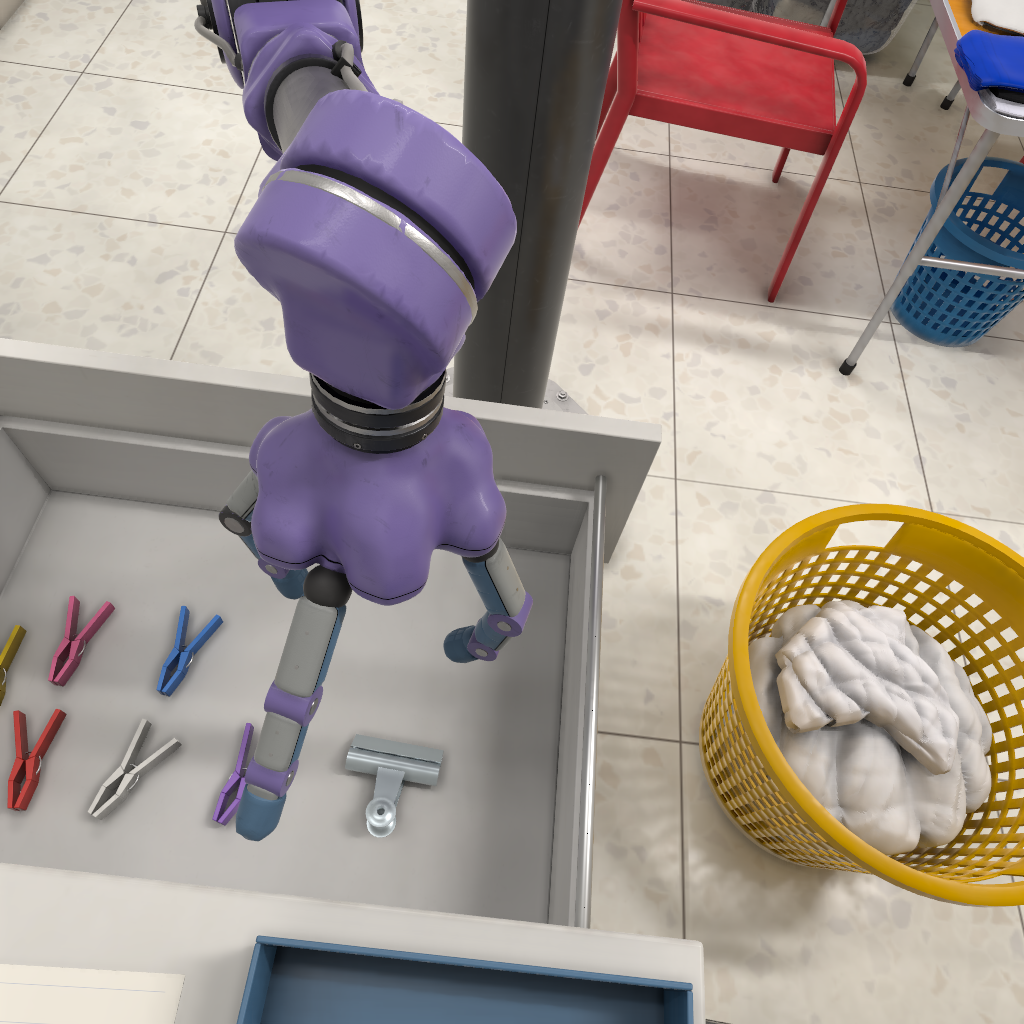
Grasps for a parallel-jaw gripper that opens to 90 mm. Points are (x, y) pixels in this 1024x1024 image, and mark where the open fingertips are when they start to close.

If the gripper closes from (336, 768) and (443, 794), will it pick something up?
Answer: Yes

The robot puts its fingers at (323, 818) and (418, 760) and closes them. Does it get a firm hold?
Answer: No

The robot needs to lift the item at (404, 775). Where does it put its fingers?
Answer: [[359, 793], [457, 764]]

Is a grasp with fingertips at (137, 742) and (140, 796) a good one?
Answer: No

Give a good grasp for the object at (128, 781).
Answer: [[111, 761], [153, 787]]

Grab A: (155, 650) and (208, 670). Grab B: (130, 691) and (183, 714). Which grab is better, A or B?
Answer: A

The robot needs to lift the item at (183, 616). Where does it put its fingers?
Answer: [[162, 648], [208, 660]]

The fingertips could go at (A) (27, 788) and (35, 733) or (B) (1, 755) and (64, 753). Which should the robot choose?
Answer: B

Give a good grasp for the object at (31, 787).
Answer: [[3, 761], [60, 759]]

